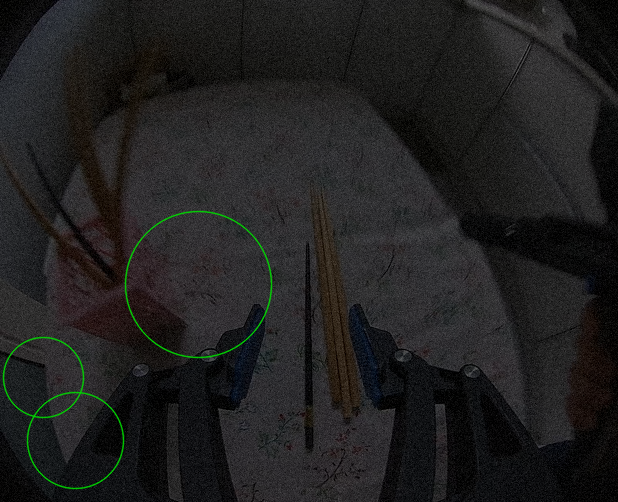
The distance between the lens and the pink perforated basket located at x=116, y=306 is 10.8 cm.
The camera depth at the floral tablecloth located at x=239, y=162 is 28.7 cm.
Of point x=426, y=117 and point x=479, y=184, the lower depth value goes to point x=479, y=184.
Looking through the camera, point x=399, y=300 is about 23.2 cm away.
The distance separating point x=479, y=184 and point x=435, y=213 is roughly 63.2 cm.
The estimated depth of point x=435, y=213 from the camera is 29.8 cm.
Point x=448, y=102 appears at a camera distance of 71.0 cm.
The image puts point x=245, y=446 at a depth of 14.7 cm.
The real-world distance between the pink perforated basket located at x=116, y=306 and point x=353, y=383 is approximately 19.3 cm.
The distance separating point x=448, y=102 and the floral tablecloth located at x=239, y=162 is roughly 93.8 cm.
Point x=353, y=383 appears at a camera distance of 18.5 cm.
